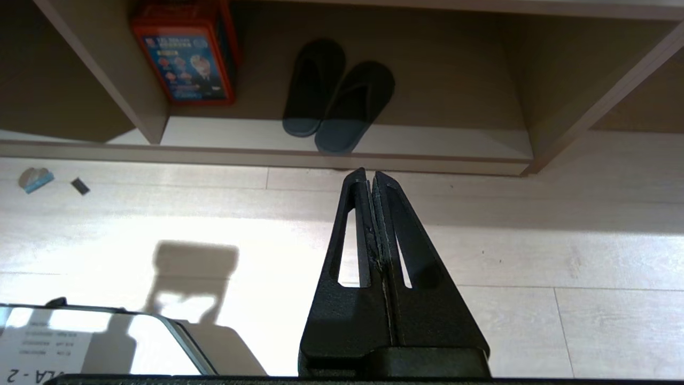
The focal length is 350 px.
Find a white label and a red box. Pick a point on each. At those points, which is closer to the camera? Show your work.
White label: pixel (44, 349), depth ≈ 38.9 cm
Red box: pixel (184, 31), depth ≈ 59.4 cm
Compare the depths: 38.9 < 59.4
Answer: white label
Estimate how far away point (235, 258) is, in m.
0.696
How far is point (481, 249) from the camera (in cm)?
72.6
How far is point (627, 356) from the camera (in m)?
0.652
